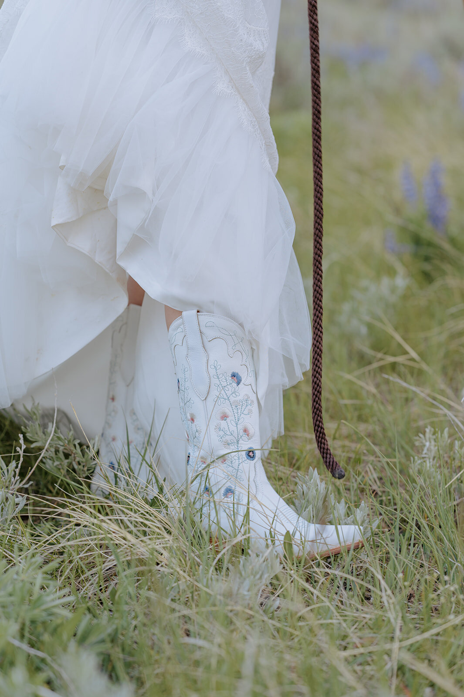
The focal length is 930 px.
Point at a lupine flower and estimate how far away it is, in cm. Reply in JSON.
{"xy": [435, 197], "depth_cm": 198.2}
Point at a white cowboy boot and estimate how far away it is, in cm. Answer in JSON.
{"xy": [233, 440], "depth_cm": 118.7}
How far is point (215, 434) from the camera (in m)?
1.19
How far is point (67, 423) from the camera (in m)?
1.40
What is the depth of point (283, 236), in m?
1.20
